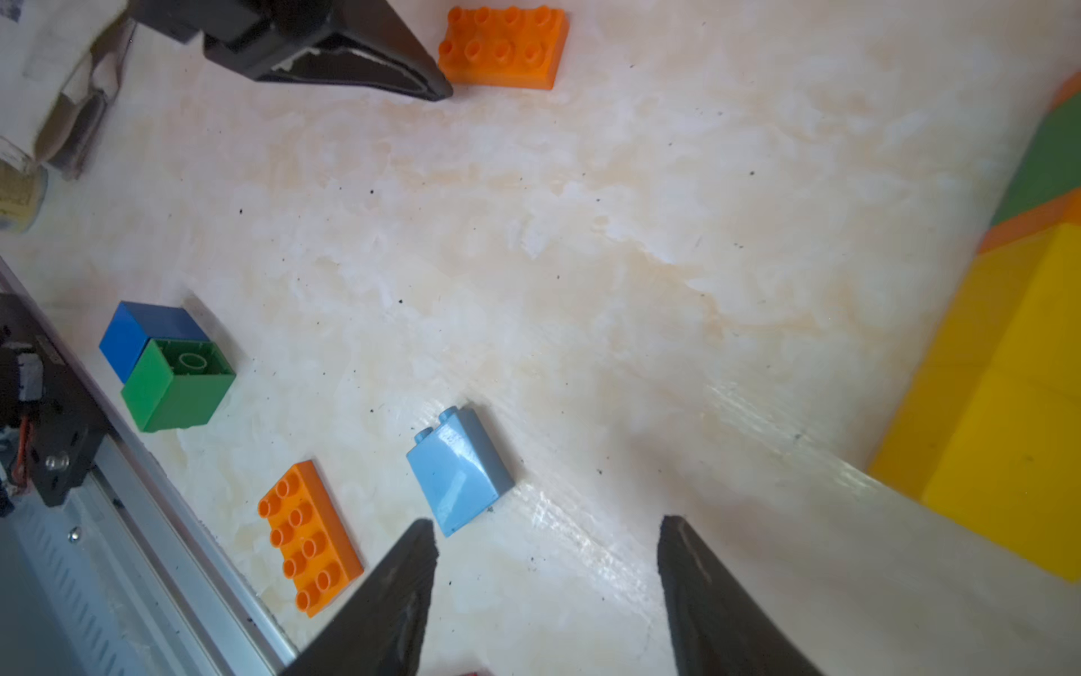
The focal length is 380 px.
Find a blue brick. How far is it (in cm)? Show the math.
Location: (459, 470)
Edge pixels: (421, 487), (493, 447)
Span in the image = sqrt((493 - 421)^2 + (487 - 447)^2) = 82 px
Actual span: about 3.6 cm
Depth = focal length * actual span / span in the image = 380 * 3.6 / 82 = 16.7 cm
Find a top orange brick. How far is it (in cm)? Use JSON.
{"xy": [501, 48], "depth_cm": 18.4}
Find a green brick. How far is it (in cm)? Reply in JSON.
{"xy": [174, 397], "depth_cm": 21.6}
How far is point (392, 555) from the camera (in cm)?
8.1
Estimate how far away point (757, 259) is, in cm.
14.9
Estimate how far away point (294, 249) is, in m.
0.233
